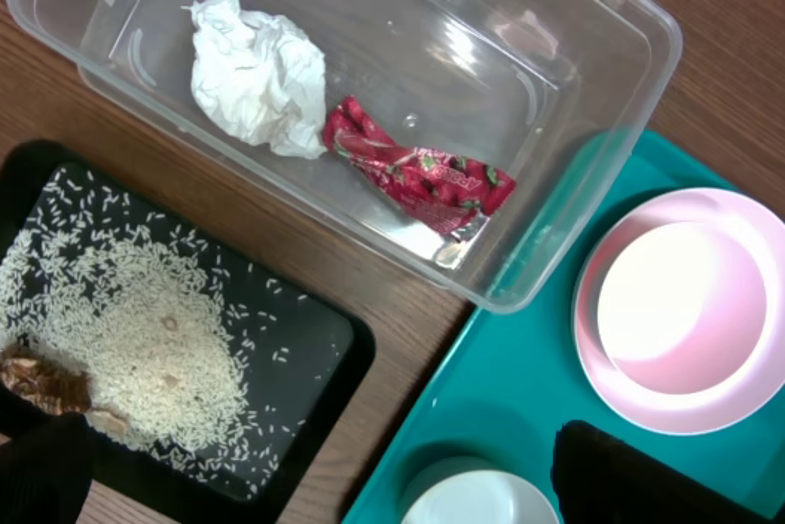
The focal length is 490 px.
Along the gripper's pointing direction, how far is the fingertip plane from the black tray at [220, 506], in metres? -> I'd say 0.176m.
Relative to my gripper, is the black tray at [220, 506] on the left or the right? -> My answer: left.
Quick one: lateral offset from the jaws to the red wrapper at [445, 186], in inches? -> Probably 3.0in to the right.
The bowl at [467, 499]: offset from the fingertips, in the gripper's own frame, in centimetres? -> The TCP reaches the bowl at [467, 499] after a tool-frame translation of 11.1cm to the right, 25.3cm down and 18.7cm forward.
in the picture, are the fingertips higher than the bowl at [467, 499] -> Yes.
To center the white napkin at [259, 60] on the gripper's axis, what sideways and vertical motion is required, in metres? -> The sideways and vertical offset from the gripper's axis to the white napkin at [259, 60] is 0.042m to the left and 0.057m up.
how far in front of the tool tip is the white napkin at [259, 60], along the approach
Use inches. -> The white napkin at [259, 60]: 10.3in.
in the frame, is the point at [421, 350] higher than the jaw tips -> Yes.
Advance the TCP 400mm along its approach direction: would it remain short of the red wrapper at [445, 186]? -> No
